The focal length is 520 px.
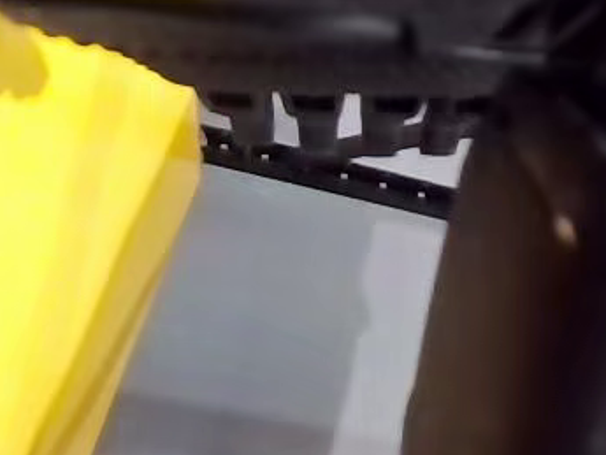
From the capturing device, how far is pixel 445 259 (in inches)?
2.78

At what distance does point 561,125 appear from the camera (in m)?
0.049

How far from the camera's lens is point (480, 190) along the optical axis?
0.060m

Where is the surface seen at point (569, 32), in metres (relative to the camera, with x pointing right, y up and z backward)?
(0.029, 0.021, -0.053)

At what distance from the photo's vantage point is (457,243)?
6.6 cm

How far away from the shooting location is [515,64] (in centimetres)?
5.8

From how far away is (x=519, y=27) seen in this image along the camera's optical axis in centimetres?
5.2

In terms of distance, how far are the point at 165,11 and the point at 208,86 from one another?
2.3cm

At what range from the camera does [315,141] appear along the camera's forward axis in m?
0.131

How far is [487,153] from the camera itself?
0.059 metres

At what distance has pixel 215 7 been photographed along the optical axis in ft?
0.176

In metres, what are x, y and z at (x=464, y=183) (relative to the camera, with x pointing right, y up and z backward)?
(0.021, 0.006, -0.065)

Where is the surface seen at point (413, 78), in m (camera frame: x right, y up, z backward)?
(0.014, 0.019, -0.065)
